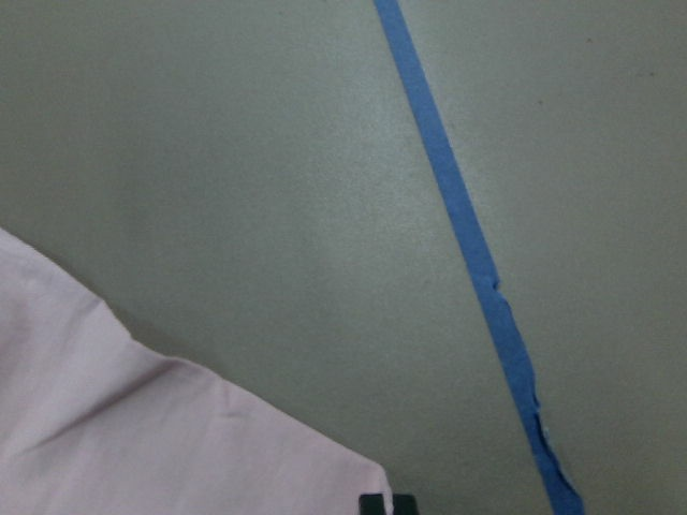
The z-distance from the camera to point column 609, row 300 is 178 millimeters.
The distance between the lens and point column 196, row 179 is 207 millimeters.
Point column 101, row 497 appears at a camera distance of 168 millimeters.
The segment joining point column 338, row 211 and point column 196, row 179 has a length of 62 millimeters.
